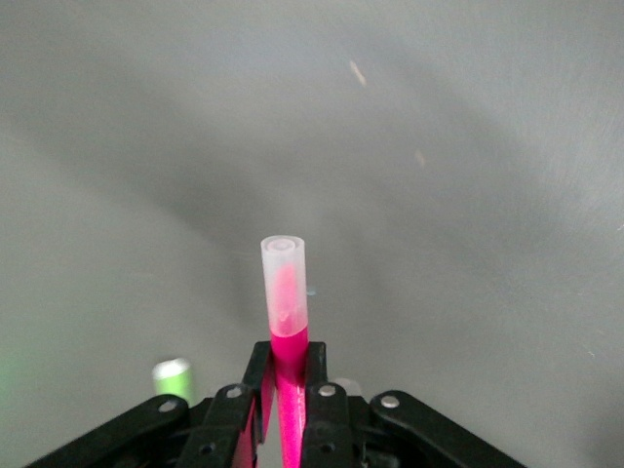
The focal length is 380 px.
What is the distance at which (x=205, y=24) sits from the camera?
185mm

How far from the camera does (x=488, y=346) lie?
24.7cm

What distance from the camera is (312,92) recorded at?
191 millimetres

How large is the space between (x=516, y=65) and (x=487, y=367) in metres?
0.19

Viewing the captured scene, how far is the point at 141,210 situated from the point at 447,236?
18.9 cm

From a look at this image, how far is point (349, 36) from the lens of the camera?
0.18 m

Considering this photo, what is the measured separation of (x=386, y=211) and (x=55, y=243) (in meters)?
0.23

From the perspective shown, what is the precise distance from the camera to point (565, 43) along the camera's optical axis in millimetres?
165

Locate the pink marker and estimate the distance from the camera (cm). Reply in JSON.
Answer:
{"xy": [287, 323], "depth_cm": 14.6}

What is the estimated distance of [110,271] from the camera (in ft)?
0.89

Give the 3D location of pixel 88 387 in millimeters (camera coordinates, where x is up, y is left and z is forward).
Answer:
(-136, 207, 341)

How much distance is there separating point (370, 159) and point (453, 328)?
0.409 ft

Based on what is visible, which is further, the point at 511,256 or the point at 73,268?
the point at 73,268

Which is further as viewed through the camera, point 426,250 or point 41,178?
point 41,178

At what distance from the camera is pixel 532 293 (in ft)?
0.73

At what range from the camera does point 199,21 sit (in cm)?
18.4

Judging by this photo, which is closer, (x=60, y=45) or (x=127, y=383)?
(x=60, y=45)

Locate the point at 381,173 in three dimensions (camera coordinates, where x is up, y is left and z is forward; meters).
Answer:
(0.035, -0.036, 0.205)
